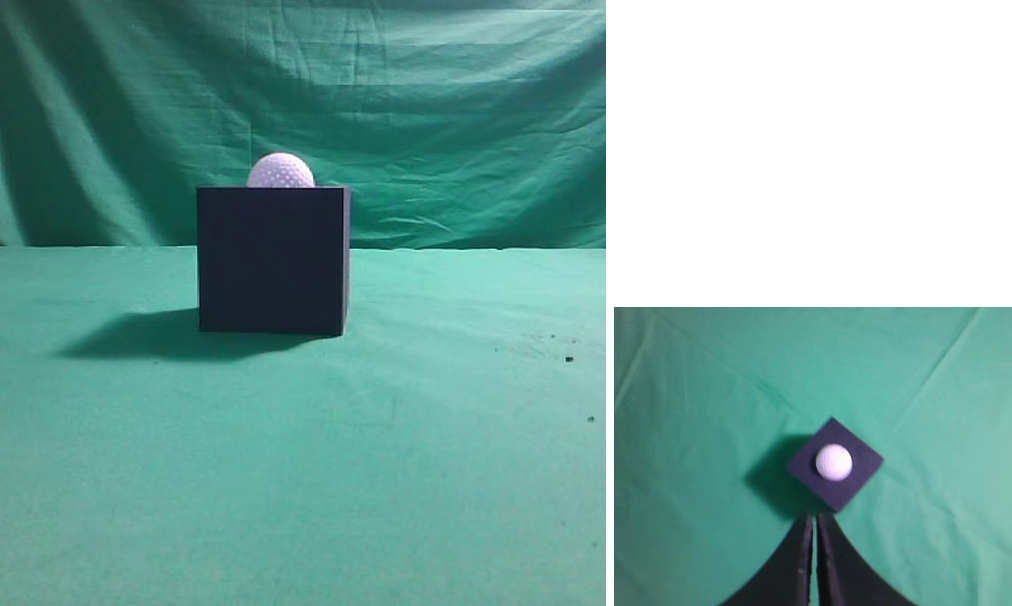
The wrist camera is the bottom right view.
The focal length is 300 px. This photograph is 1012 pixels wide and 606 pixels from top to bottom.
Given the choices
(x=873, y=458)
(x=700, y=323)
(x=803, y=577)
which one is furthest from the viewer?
(x=700, y=323)

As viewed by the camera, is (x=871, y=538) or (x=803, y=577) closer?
(x=803, y=577)

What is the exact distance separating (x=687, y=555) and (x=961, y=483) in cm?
40.9

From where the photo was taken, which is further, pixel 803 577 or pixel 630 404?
pixel 630 404

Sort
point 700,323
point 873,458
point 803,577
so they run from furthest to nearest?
point 700,323 > point 873,458 > point 803,577

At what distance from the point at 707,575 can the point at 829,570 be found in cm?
42.4

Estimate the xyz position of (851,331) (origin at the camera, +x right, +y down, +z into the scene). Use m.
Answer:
(0.060, -0.187, 0.502)

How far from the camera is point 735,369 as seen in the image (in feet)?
1.662

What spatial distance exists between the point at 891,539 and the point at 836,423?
180 mm

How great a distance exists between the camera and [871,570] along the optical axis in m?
0.078

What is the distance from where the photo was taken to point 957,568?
413 millimetres

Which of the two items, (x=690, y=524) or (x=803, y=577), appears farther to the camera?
(x=690, y=524)

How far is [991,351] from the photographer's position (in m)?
0.472

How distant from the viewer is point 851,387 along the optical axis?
481mm

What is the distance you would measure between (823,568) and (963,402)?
1.449ft

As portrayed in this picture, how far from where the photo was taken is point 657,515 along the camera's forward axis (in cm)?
46.5

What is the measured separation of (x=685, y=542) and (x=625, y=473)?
0.149 metres

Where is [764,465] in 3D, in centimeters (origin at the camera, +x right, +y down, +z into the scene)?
(-7.7, 3.0, 46.6)

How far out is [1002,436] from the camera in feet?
1.463

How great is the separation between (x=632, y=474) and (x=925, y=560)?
17.92 inches

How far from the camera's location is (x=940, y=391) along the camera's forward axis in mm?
464

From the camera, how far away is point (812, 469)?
1.233 feet

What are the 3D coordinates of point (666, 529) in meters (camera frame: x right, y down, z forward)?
(-0.222, 0.125, 0.460)
